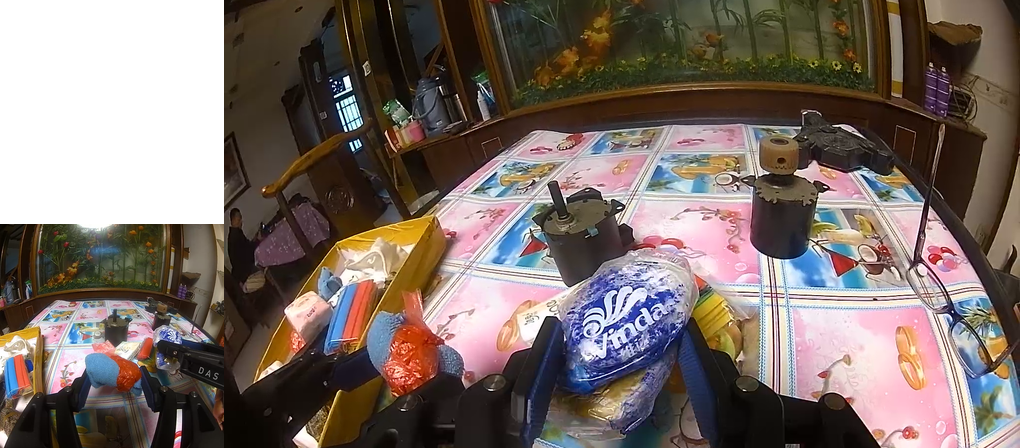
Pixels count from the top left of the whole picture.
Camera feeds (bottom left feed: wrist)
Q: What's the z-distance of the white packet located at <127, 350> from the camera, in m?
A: Approximately 0.205 meters.
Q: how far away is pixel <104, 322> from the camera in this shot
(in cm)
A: Approximately 24.9 centimeters.
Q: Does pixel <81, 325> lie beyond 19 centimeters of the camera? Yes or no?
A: Yes.
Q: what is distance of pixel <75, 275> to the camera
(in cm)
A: Approximately 113.1 centimeters.
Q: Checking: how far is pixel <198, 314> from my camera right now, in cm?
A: Approximately 127.6 centimeters.
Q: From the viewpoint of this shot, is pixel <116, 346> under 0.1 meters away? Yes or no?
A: No.
